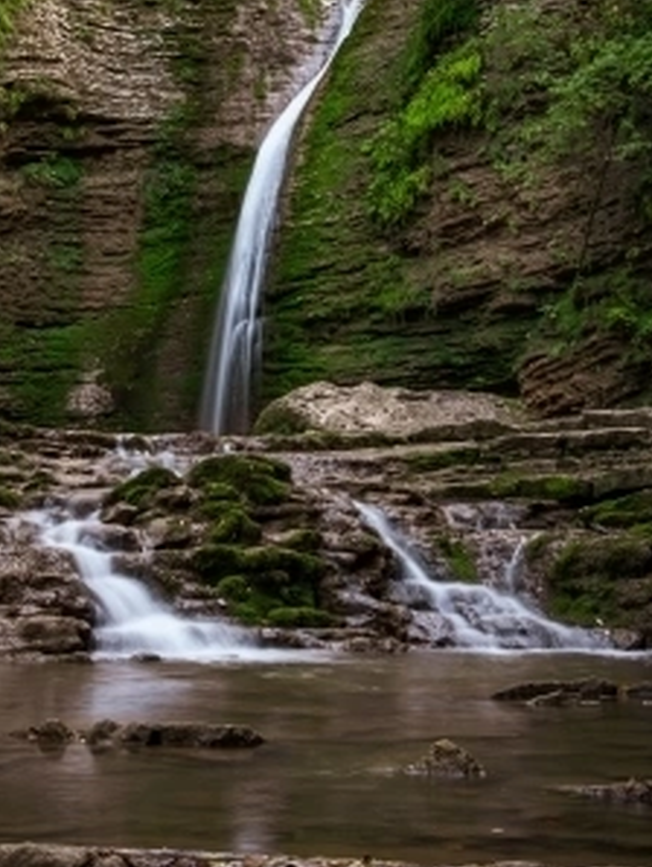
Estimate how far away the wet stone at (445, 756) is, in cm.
510.4
